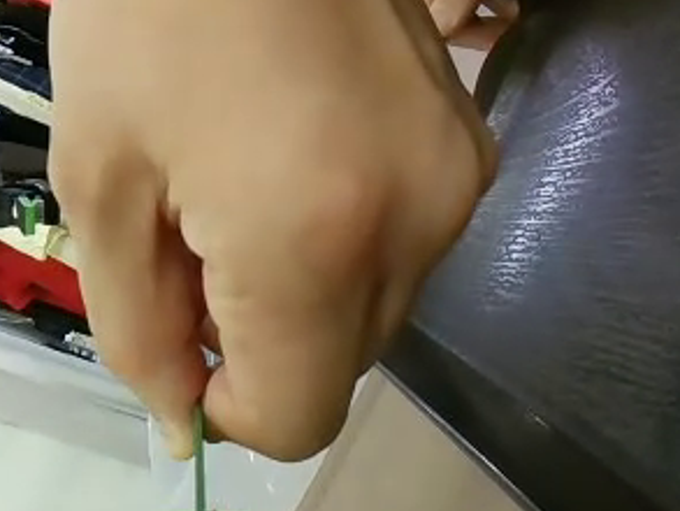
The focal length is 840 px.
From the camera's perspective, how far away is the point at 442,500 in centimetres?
46.6

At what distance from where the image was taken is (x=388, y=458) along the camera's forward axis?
0.543 m

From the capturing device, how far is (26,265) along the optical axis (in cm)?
189.0

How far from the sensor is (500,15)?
386mm

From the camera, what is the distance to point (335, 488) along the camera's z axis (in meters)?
0.591

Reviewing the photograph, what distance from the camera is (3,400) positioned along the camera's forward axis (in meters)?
1.845

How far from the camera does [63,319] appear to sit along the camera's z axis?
204.6 centimetres

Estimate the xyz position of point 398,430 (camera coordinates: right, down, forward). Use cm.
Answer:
(4.0, 11.4, 54.5)

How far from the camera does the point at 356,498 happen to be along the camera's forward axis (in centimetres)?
55.8

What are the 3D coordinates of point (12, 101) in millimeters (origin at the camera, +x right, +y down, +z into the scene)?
(-681, -338, 1660)

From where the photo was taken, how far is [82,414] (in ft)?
6.454
